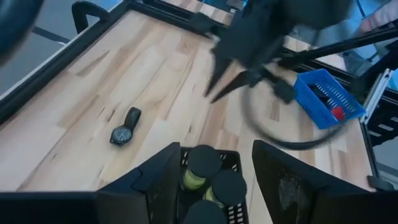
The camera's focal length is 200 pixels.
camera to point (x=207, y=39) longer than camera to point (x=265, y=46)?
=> Yes.
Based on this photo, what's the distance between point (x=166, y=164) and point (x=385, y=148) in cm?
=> Looks like 227.3cm.
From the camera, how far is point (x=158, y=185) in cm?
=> 6.6cm.
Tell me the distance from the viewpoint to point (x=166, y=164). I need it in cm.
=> About 7.6cm.
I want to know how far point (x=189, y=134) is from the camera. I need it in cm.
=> It's about 40.7cm away.
